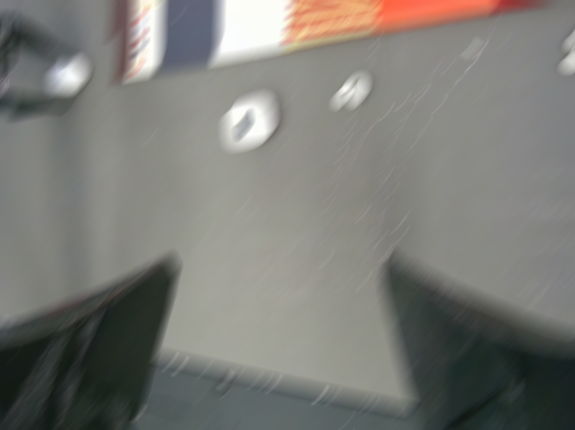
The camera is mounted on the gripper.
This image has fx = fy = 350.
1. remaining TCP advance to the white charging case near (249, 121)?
Approx. 224 mm.
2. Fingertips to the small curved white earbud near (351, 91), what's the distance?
Approx. 229 mm.
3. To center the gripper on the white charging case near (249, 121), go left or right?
Left.
